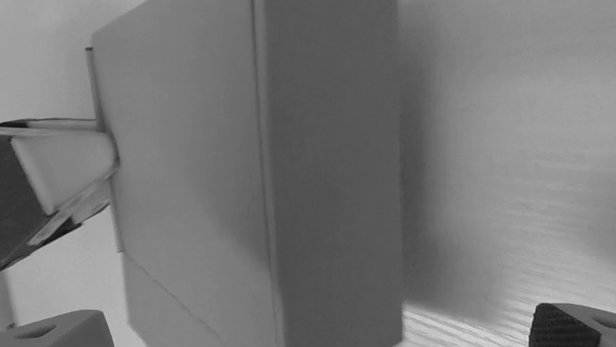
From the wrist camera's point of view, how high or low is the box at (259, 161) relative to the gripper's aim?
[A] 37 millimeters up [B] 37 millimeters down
A
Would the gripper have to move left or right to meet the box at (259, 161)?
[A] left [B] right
A
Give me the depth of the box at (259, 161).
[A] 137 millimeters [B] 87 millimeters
B
